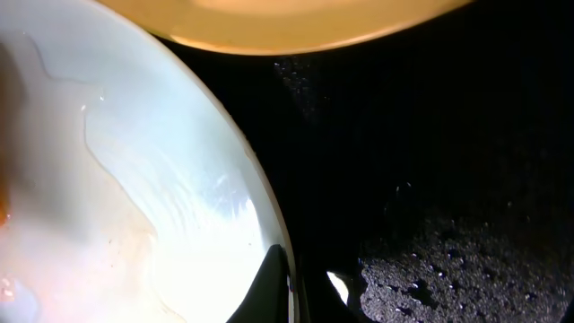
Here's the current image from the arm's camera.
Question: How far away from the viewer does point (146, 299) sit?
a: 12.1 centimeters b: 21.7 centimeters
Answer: a: 12.1 centimeters

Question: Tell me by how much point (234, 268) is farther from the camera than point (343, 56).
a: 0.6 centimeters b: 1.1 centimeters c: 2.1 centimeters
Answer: c: 2.1 centimeters

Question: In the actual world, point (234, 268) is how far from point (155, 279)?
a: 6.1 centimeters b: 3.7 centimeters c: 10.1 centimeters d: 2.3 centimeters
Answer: b: 3.7 centimeters

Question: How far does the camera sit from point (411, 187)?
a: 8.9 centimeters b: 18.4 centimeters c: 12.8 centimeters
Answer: a: 8.9 centimeters

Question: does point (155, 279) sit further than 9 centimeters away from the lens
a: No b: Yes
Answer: b: Yes

